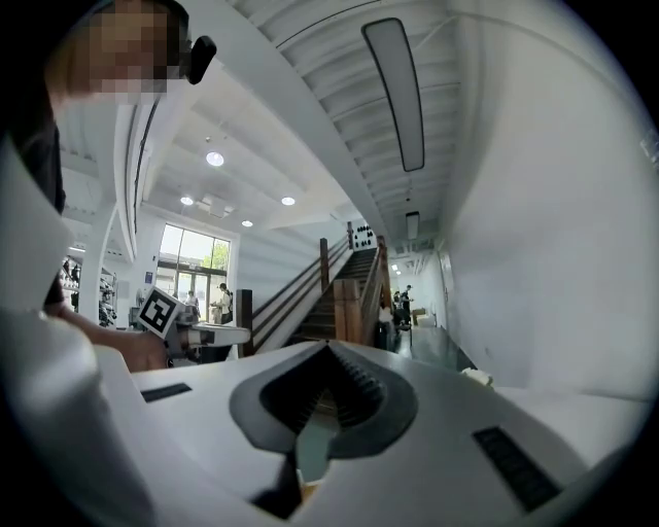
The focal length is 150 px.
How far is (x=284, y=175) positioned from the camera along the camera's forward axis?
494.4 centimetres

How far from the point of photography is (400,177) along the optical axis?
1803 millimetres

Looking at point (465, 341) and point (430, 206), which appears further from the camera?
point (430, 206)

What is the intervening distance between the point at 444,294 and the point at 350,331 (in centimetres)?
339.7

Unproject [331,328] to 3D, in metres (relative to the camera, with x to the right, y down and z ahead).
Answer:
(-0.011, 0.974, 2.248)

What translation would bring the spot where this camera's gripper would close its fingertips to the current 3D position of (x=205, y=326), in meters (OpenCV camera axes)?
(-0.204, 0.051, 0.100)

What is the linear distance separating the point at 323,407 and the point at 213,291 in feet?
22.868

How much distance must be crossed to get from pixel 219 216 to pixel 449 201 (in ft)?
25.723

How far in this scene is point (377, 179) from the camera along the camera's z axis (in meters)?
1.853

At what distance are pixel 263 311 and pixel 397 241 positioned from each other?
12.121ft

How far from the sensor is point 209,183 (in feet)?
14.447

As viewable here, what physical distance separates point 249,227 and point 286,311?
6048mm

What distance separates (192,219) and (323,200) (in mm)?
5987

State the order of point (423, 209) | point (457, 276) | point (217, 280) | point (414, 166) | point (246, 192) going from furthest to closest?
1. point (217, 280)
2. point (246, 192)
3. point (423, 209)
4. point (457, 276)
5. point (414, 166)

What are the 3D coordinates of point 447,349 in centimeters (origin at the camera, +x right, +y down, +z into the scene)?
(215.9, 158.2, 227.7)

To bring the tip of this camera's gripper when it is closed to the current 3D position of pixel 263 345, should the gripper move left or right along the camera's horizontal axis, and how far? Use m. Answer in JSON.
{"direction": "left", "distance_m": 0.942}

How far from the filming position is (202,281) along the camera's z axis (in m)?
5.570

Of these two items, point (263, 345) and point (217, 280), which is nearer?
point (263, 345)

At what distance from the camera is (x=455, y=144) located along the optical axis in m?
1.149

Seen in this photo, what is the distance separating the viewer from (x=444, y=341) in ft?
8.958

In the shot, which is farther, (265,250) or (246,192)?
(246,192)

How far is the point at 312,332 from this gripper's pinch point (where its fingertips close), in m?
2.507

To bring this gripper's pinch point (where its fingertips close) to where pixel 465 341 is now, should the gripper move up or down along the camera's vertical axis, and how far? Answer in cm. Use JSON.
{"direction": "down", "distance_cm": 112.5}

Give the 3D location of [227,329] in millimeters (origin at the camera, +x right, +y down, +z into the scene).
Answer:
(-181, 112, 226)

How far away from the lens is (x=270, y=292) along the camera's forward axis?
2221 mm

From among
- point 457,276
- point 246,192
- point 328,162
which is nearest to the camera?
point 328,162

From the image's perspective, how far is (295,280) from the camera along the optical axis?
2726mm
